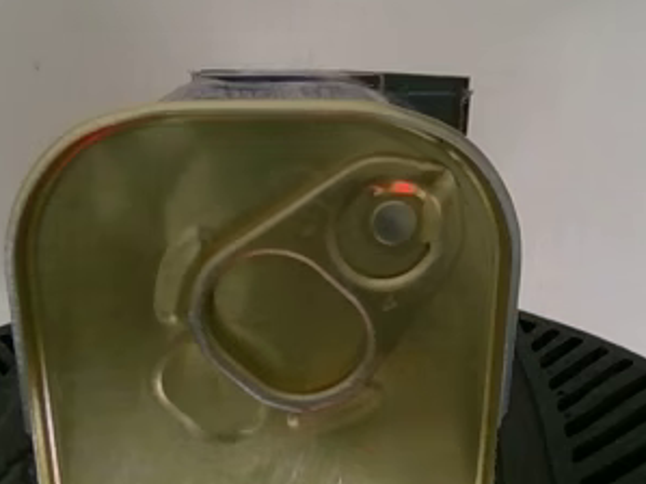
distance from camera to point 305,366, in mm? 98 mm
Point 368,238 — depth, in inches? 4 in
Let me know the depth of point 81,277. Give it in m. 0.09 m
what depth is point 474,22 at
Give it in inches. 8 in
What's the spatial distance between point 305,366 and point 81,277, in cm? 3 cm
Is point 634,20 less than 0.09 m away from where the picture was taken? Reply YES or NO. NO
